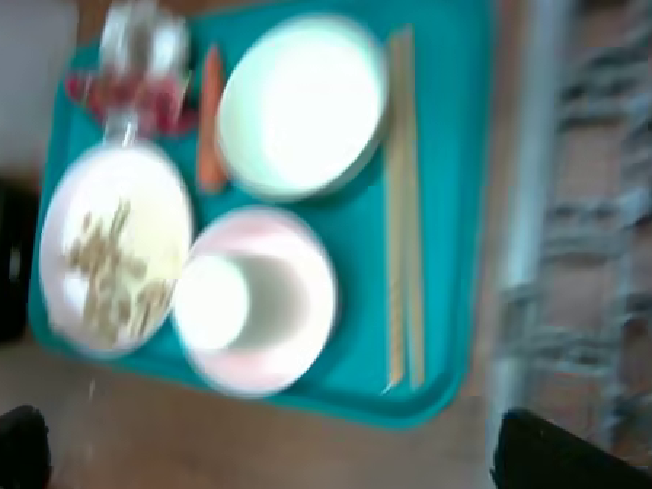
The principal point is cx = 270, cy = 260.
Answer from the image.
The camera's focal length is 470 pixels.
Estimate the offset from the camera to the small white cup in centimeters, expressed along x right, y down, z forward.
(-2.1, 2.5, 27.2)
